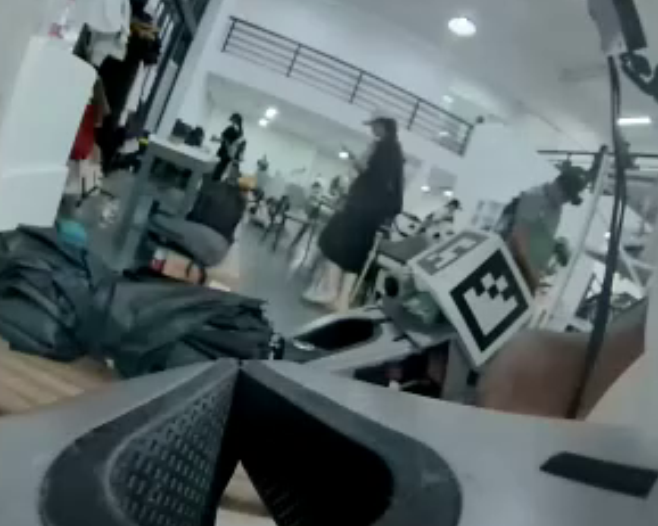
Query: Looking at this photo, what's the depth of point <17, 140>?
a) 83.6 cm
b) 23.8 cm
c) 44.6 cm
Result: a
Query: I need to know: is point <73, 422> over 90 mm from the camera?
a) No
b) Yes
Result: a
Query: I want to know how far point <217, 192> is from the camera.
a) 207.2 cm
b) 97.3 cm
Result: a
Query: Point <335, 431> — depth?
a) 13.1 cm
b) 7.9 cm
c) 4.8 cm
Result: b
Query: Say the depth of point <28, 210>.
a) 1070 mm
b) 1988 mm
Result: a
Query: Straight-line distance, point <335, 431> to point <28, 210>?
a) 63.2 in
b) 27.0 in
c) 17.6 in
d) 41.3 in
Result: a
